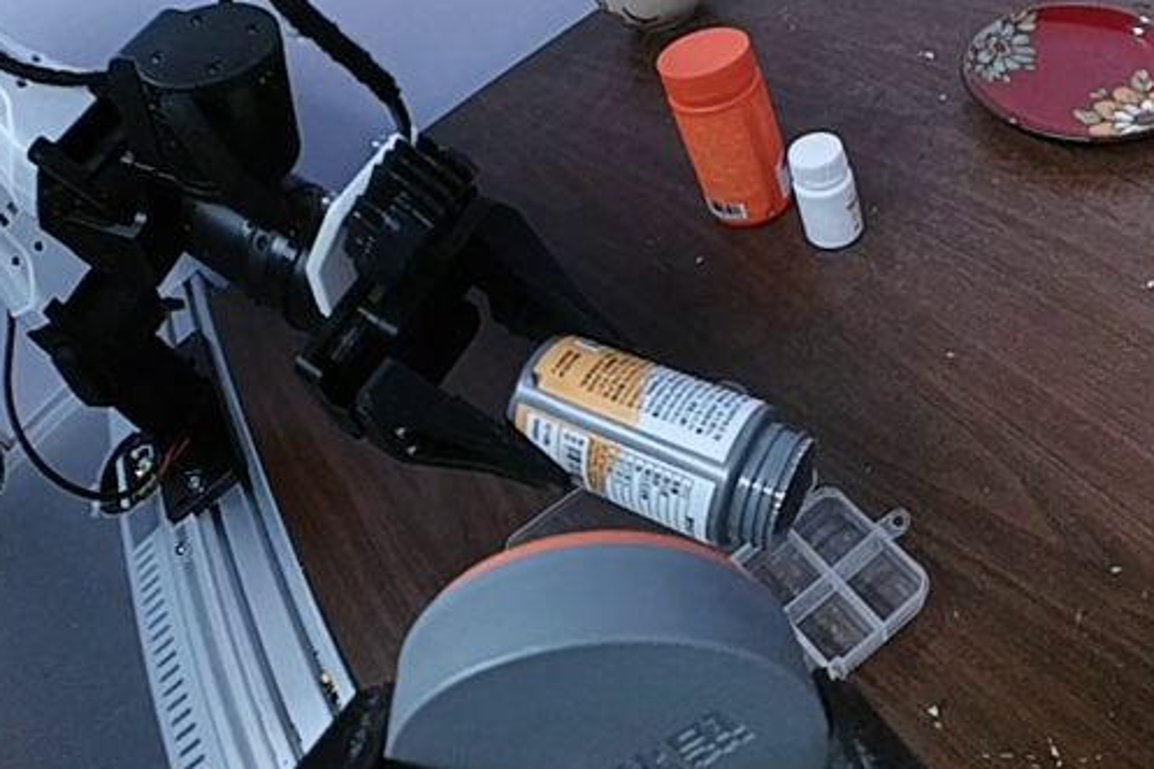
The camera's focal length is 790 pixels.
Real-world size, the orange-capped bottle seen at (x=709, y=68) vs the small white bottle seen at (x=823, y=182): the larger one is the orange-capped bottle.
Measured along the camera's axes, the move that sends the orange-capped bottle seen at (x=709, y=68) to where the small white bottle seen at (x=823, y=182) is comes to 0.059 m right, 0.057 m down and 0.003 m forward.
